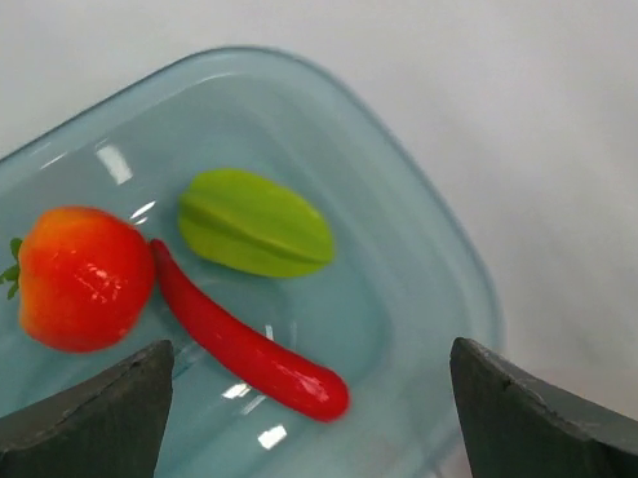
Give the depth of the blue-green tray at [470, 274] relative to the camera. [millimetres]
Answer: about 373 millimetres
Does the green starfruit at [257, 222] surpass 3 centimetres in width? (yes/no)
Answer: yes
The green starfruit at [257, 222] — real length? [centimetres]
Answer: about 9.8 centimetres
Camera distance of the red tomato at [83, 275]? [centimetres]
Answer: about 24.9 centimetres
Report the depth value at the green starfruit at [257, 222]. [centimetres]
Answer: about 30.6 centimetres
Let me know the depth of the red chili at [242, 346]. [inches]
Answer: about 11.8 inches
